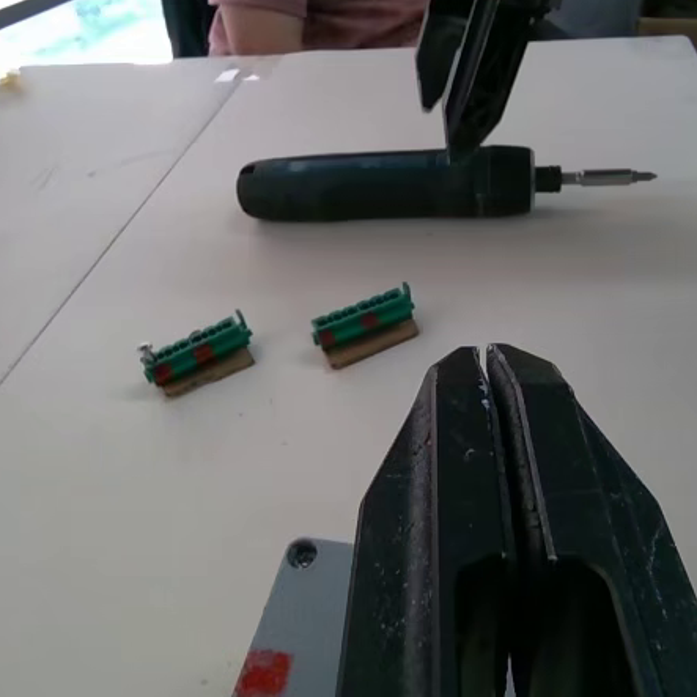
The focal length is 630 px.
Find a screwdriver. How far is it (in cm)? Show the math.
Location: (376, 184)
Edge pixels: (238, 188), (654, 177)
Span in the image = sqrt((654 - 238)^2 + (188 - 177)^2) = 416 px
Real span ≈ 25.0 cm
Depth = focal length * real span / span in the image = 630 * 25.0 / 416 = 37.9 cm
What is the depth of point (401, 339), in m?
0.290
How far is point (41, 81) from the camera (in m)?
0.634
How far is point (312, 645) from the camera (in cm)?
13.6
